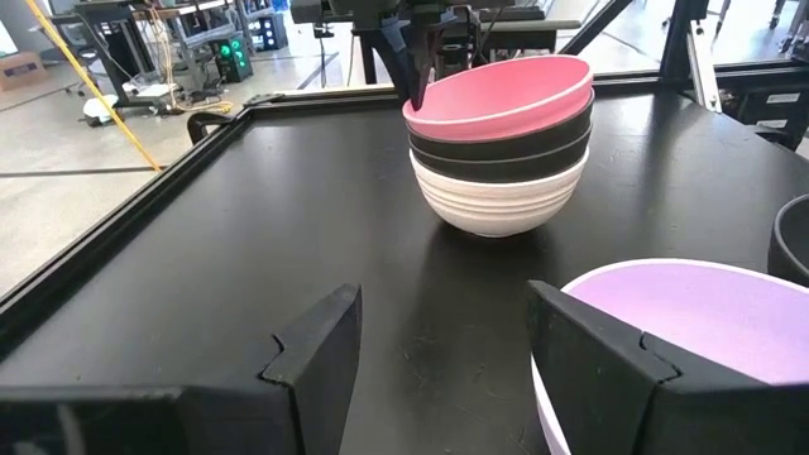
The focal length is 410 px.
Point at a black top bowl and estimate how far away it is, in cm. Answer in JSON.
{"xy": [532, 168], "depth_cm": 29.1}
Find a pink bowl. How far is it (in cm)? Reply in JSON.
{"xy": [512, 96], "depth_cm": 38.7}
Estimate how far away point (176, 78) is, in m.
3.892
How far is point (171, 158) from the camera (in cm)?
283.0
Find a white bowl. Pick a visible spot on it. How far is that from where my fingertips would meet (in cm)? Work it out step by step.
Where the fingertips would meet: pixel (445, 302), depth: about 11.0 cm
White bowl: pixel (489, 209), depth: about 30.5 cm
Ahead = object depth - fingertip depth = 30.5 - 11.0 = 19.5 cm
Right of the fingertips: about 5.1 cm
Down from the fingertips: about -3.6 cm
Total distance = sqrt(ahead^2 + right^2 + down^2) = sqrt(19.5^2 + 5.1^2 + (-3.6)^2) = 20.5 cm
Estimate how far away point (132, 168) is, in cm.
276.0
